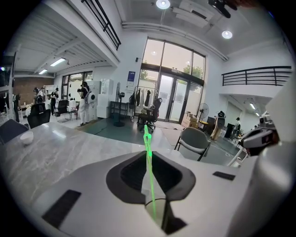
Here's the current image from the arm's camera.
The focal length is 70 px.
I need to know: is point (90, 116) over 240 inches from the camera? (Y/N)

N

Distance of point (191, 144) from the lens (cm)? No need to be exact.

~85 centimeters

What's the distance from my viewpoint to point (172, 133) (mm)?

~2390 millimeters

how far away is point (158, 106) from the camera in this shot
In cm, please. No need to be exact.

~229 centimeters

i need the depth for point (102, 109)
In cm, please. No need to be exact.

~254 centimeters

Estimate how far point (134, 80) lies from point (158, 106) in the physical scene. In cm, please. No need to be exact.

~165 centimeters

